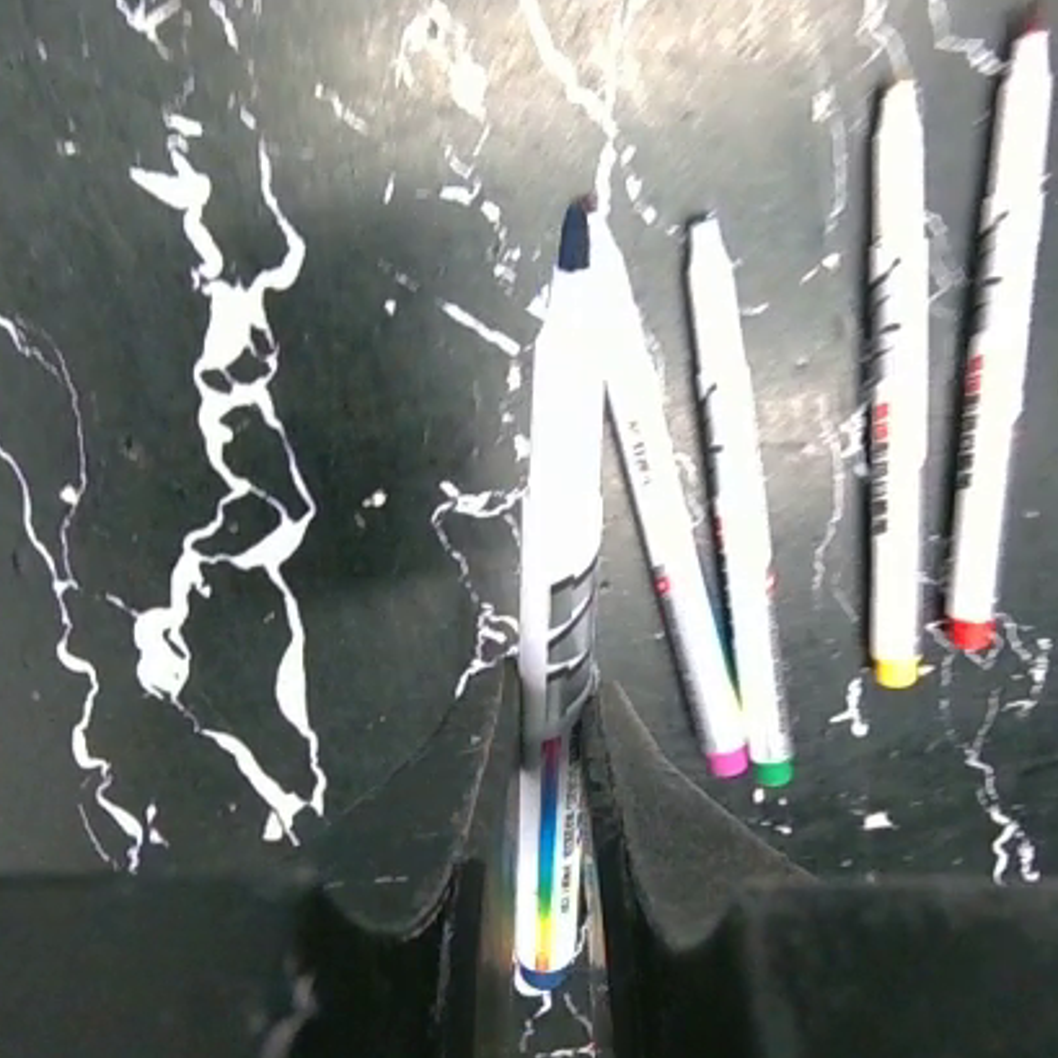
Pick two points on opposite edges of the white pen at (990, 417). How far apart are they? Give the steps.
Actual size ~ 13.2 cm
Edges: (965, 648), (1035, 13)
Apparent size = sqrt((1035 - 965)**2 + (648 - 13)**2) = 639 px
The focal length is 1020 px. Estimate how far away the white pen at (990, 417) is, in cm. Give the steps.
Depth = focal length * actual size / apparent size = 1020 * 13.2 / 639 = 21.1 cm
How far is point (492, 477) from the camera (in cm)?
21.4
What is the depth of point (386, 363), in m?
0.203
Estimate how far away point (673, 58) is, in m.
0.191
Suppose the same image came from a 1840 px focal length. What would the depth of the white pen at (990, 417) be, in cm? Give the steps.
Depth = focal length * actual size / apparent size = 1840 * 13.2 / 639 = 38.0 cm
